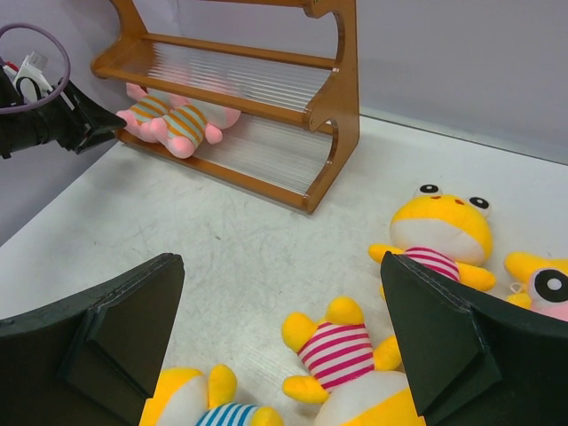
Operator: check: width of the pink-striped shirt at <335, 355> < 35 mm? Reply YES or NO.
Robot: NO
Operator: How far away from the viewer does the pink-striped shirt at <335, 355> sit (mm)?
Robot: approximately 363 mm
